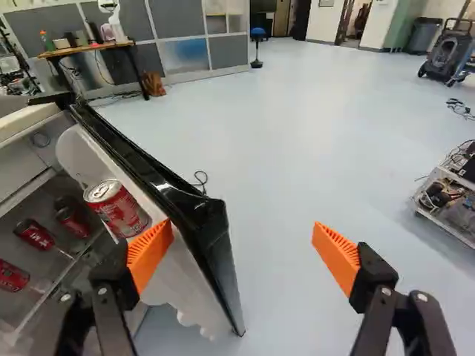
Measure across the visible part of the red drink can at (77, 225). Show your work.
True size ≈ 11.6 cm
Opposite edges: (60, 209), (88, 236)
Size in pixels = sqrt((88 - 60)^2 + (236 - 209)^2) = 39 px
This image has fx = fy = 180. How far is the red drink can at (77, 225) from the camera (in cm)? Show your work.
Distance = focal length * true size / size in pixels = 180 * 11.6 / 39 = 53.5 cm
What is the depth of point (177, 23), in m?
2.769
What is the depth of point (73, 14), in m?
2.028
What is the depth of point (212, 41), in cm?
318.4
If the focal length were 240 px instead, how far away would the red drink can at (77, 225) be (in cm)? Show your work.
Distance = focal length * true size / size in pixels = 240 * 11.6 / 39 = 71.4 cm
